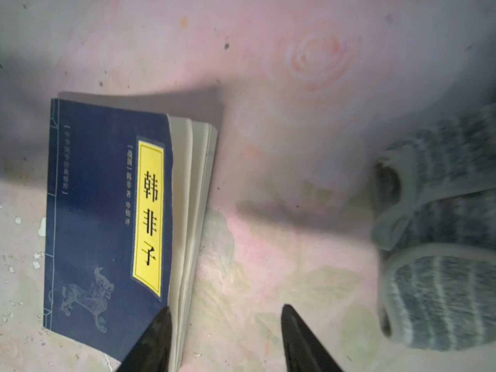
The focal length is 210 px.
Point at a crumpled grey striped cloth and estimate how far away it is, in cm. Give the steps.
Pixel: (451, 292)
Opposite edges: (445, 118), (445, 350)
Span in pixels = 350 − 118 = 232 px
Actual span ≈ 12.1 cm
Distance = focal length × actual span ÷ span in pixels = 210 × 12.1 ÷ 232 = 11.0 cm
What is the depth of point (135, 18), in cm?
14.7
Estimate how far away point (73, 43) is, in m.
0.158
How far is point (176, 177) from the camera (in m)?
0.127
